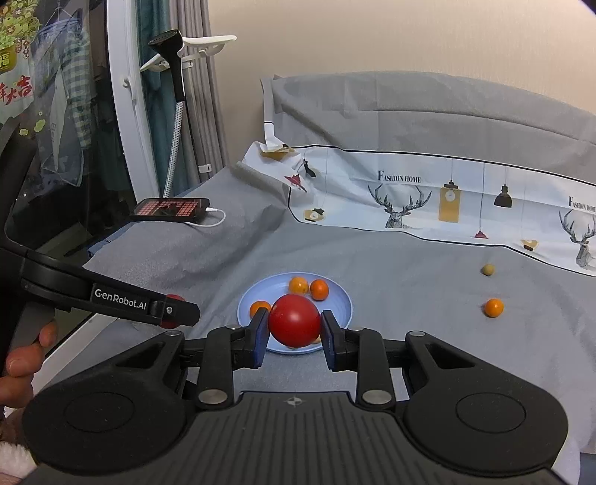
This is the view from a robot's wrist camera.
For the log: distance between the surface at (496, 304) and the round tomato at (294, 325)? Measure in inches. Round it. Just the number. 19
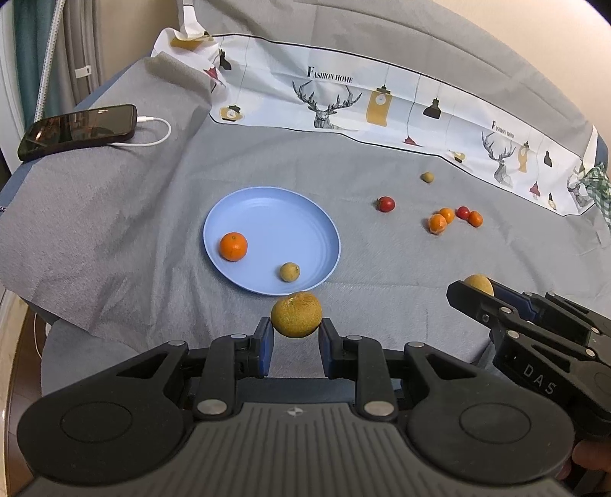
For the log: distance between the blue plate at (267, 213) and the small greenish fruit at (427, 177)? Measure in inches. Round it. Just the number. 16
